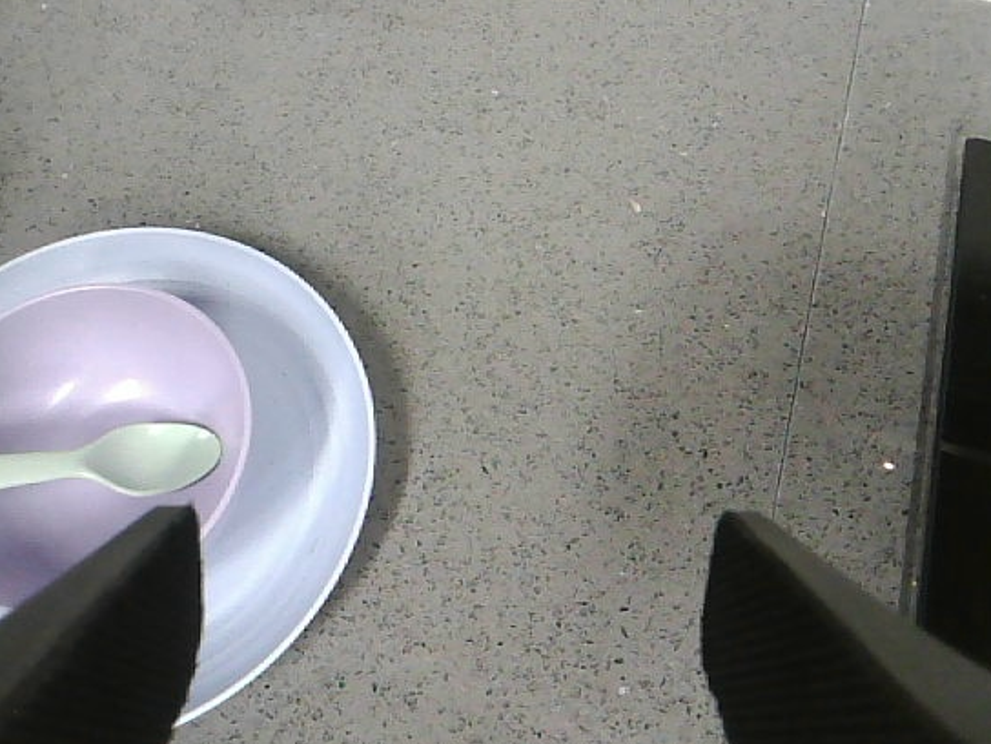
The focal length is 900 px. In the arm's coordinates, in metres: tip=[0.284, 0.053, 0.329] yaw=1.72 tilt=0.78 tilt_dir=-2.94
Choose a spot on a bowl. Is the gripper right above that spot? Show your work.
Bowl: pixel (84, 360)
Going straight down, the gripper lands at: (485, 685)
Offset right in the picture ≈ -0.183 m
Offset up in the picture ≈ 0.139 m
Picture right, in the arm's axes = (cos(yaw), sin(yaw)) = (cos(1.72), sin(1.72)) = (-0.149, 0.989)
Picture up, in the arm's axes = (-sin(yaw), cos(yaw)) = (-0.989, -0.149)
Move = offset right · picture right + offset up · picture up = -0.183 · (-0.149, 0.989) + 0.139 · (-0.989, -0.149) = (-0.110, -0.202) m
Goal = tip + move = (0.284, 0.053) + (-0.110, -0.202) = (0.174, -0.149) m
Distance to move = √((-0.110)² + (-0.202)²) = 0.230 m
Lined up (within 0.02 m)? 0.230 ≥ 0.02, so no
